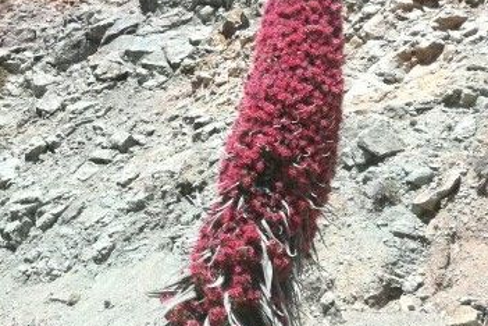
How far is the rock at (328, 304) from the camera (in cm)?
878.1
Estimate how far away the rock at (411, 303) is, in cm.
853.9
